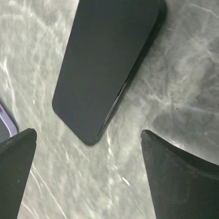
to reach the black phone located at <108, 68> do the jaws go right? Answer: yes
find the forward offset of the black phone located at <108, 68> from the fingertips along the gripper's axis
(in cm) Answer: 4.9
